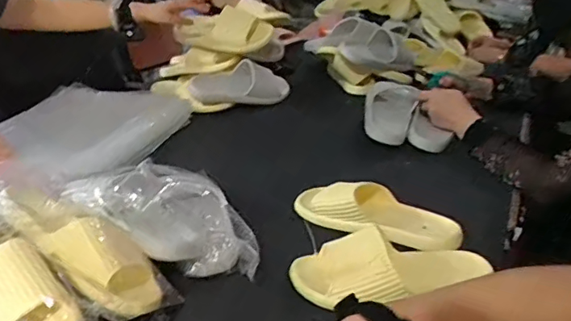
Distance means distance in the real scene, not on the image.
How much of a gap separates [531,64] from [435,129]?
0.849 ft

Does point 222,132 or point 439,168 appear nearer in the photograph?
point 439,168

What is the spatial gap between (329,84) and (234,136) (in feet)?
1.418

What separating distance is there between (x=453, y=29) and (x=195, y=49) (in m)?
1.098

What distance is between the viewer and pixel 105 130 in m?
1.214

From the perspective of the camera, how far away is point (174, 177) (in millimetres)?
775

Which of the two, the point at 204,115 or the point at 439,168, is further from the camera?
the point at 204,115

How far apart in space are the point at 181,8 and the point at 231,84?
238 mm

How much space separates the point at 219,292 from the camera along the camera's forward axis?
74.3 centimetres

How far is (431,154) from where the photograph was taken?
1033mm

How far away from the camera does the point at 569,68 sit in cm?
116.4

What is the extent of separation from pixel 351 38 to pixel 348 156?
54.9 centimetres

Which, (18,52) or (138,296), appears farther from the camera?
(18,52)

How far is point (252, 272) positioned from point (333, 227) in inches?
7.14

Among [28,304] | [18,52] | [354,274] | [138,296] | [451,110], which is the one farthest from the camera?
[18,52]

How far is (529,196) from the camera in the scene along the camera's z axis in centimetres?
89.0

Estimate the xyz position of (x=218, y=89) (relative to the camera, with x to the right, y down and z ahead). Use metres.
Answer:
(-0.163, -0.173, 1.270)

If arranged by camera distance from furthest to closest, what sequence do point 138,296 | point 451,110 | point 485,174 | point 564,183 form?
point 451,110
point 485,174
point 564,183
point 138,296

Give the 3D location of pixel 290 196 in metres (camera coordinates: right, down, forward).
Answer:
(0.012, 0.082, 1.183)

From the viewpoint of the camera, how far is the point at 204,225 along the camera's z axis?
27.52 inches

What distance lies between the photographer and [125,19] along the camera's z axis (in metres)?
1.330

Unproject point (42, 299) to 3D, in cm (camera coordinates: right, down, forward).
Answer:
(-22.2, 12.7, 47.3)

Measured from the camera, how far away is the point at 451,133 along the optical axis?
1.060 m
